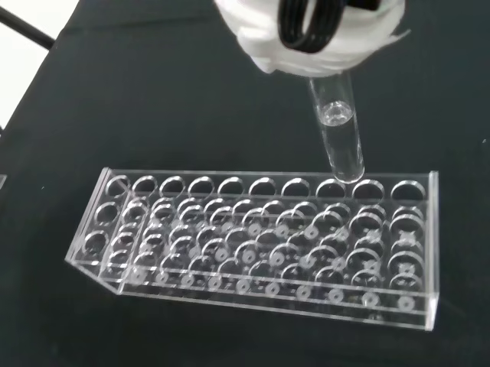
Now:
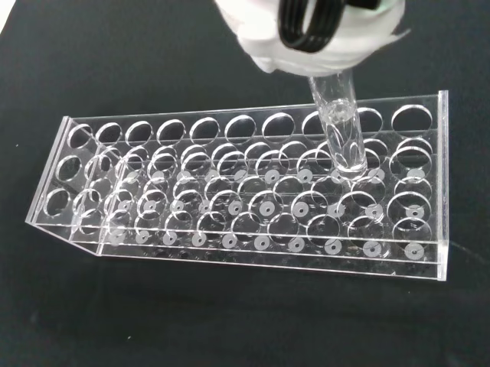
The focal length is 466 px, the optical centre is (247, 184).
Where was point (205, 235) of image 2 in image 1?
[221, 279]
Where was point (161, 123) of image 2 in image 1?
[192, 179]
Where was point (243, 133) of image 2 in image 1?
[264, 193]
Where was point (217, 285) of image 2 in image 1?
[230, 326]
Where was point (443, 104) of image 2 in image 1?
[433, 182]
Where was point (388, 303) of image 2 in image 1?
[383, 349]
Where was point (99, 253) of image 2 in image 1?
[120, 292]
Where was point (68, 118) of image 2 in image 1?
[108, 170]
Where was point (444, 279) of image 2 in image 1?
[431, 329]
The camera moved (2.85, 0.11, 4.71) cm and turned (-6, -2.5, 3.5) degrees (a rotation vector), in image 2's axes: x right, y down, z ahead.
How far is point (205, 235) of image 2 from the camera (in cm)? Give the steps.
Same point in image 1: (221, 279)
Lens distortion: small
With the camera's turn undone = (221, 279) rotated by (6, 2.5, -3.5) degrees = (246, 230)
Parallax in x = 246 - 205 = 41 px
Pixels from centre = 246 - 247 = -1 px
Depth = (focal length * move right - pixels from centre * move ahead) / parallax = (466 * 2.85 - (-1) * 4.71) / 41 = (1328.1 - (-4.71)) / 41 = 1332.81 / 41 = 32.5 cm
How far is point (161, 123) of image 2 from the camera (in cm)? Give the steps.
Same point in image 1: (192, 179)
Lens distortion: small
With the camera's turn undone = (192, 179) rotated by (6, 2.5, -3.5) degrees = (211, 133)
Parallax in x = 211 - 161 = 50 px
Pixels from centre = 211 - 247 = -36 px
Depth = (focal length * move right - pixels from centre * move ahead) / parallax = (466 * 2.85 - (-36) * 4.71) / 50 = (1328.1 - (-169.56)) / 50 = 1497.66 / 50 = 30.0 cm
